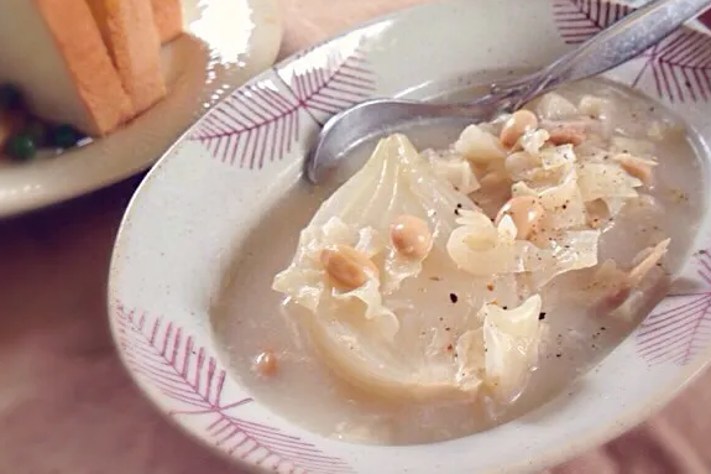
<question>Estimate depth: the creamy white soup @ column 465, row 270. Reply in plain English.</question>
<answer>Close to 15.9 in.</answer>
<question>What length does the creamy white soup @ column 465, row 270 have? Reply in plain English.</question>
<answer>About 6.1 in.</answer>
